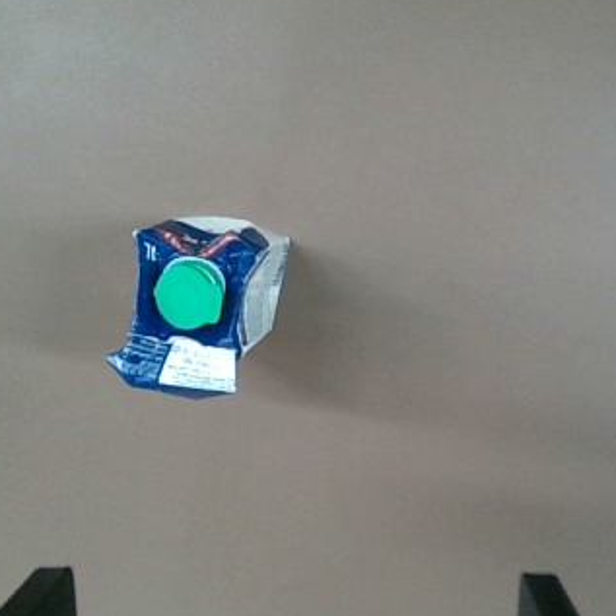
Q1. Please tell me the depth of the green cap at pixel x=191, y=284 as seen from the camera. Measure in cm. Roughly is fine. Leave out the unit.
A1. 36

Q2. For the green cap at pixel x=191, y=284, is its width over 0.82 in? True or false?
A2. true

